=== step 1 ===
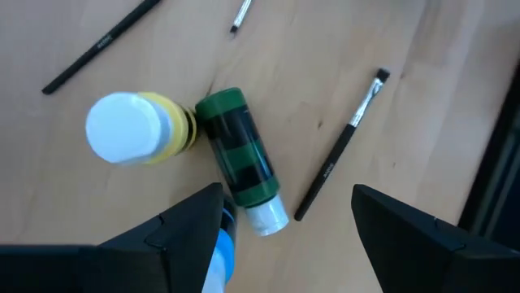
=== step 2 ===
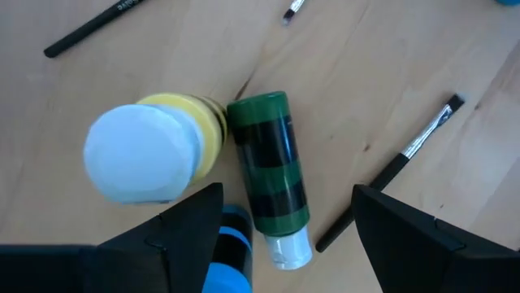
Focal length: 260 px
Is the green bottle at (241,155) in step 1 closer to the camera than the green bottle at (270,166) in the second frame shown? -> Nope.
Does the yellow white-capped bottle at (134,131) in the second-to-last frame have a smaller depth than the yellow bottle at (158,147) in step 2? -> Nope.
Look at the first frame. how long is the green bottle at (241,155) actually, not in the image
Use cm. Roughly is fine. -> 10 centimeters.
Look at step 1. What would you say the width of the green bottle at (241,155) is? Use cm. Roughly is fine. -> 3 centimeters.
